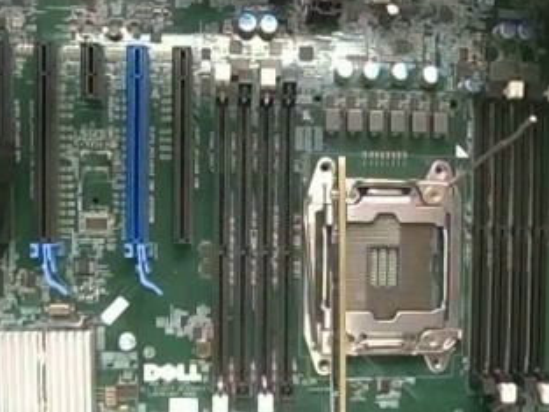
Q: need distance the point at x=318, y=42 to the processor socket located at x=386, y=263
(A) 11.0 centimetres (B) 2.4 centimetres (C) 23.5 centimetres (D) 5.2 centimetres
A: (A) 11.0 centimetres
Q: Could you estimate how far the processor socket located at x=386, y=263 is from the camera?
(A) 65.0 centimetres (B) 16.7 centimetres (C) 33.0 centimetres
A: (C) 33.0 centimetres
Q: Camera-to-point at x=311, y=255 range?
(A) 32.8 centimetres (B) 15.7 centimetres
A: (A) 32.8 centimetres
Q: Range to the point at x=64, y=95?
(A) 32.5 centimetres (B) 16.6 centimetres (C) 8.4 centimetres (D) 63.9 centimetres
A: (A) 32.5 centimetres
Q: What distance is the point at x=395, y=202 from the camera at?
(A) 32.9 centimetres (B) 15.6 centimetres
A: (A) 32.9 centimetres
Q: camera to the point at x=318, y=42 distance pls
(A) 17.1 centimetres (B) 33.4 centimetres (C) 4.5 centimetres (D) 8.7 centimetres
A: (B) 33.4 centimetres
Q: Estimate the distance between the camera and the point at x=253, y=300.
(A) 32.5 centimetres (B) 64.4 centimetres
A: (A) 32.5 centimetres
